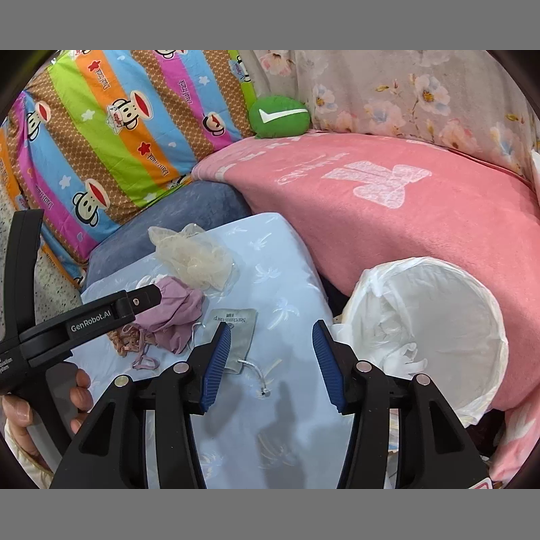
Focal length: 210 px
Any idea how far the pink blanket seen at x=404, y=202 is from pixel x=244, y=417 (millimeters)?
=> It's about 429 millimetres.
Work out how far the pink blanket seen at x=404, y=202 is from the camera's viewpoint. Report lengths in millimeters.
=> 320 millimetres or so.
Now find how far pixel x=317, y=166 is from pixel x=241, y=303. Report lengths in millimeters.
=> Looks like 445 millimetres.
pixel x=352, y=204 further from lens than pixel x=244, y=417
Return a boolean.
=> true
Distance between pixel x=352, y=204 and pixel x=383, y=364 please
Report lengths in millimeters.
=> About 341 millimetres, straight-line.
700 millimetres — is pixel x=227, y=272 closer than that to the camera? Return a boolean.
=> true
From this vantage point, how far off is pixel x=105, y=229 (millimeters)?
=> Pixel x=105, y=229 sits about 761 millimetres away.
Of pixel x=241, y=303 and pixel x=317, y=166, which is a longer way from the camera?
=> It would be pixel x=317, y=166.
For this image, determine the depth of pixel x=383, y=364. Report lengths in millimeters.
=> Roughly 379 millimetres.
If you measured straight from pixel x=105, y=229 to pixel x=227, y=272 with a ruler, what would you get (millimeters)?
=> It comes to 885 millimetres.
